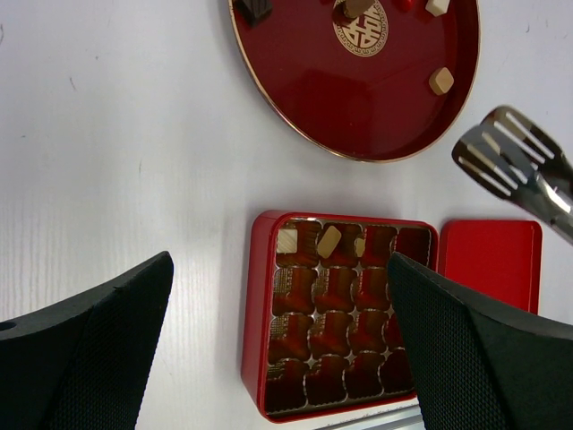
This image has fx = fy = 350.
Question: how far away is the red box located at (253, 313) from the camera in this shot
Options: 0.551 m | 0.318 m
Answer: 0.318 m

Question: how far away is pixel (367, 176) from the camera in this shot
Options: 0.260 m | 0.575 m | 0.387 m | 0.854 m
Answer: 0.387 m

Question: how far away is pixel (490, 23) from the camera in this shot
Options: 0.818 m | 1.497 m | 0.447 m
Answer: 0.447 m

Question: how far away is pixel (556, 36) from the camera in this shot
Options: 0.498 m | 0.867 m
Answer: 0.498 m

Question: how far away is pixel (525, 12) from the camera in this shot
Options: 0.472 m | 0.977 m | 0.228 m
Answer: 0.472 m

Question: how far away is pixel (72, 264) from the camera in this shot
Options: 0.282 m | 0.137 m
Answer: 0.282 m

